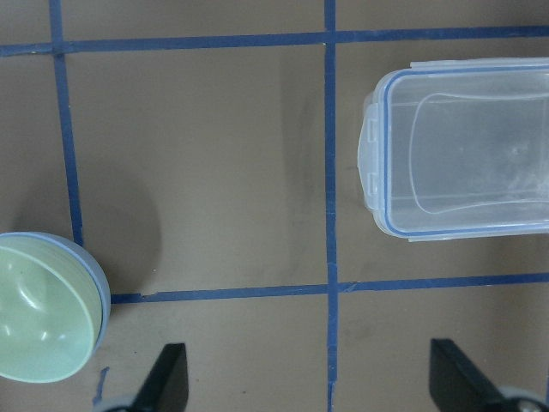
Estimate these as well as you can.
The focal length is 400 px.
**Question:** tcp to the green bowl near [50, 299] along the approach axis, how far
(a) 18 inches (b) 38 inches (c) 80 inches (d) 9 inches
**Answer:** d

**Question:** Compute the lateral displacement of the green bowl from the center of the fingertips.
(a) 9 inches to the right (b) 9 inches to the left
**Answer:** b

